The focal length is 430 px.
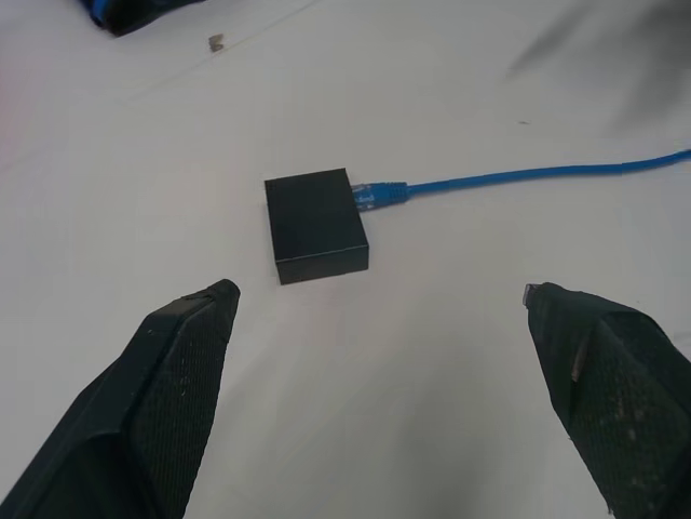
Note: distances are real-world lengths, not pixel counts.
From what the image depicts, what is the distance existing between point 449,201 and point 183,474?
7.32 inches

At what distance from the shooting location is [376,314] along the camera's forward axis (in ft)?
0.62

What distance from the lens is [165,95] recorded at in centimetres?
29.2

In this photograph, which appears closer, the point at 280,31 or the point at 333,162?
the point at 333,162

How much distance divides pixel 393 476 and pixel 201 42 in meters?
0.34

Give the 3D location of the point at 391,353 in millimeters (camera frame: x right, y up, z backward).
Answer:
(19, -37, -172)

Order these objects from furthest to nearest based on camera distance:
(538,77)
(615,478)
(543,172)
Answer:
(538,77) > (543,172) > (615,478)

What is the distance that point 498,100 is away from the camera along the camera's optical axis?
0.27 m

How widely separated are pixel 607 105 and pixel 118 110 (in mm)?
320

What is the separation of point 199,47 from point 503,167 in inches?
9.79

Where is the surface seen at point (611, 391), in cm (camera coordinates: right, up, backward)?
(4.3, -2.1, -6.8)

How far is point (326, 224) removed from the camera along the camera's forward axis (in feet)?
0.66

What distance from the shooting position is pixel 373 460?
13.9cm

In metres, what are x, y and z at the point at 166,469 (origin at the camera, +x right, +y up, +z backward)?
(-0.027, -0.032, -0.065)

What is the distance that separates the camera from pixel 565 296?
0.09 metres

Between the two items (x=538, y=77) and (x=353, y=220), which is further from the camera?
(x=538, y=77)

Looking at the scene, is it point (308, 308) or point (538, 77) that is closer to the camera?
point (308, 308)

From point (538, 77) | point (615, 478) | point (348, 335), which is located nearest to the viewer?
point (615, 478)

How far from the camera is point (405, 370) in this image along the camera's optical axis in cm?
16.3

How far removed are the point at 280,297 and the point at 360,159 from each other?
0.10 metres

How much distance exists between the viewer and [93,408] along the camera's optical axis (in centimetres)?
5.9

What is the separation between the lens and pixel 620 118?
0.26 m
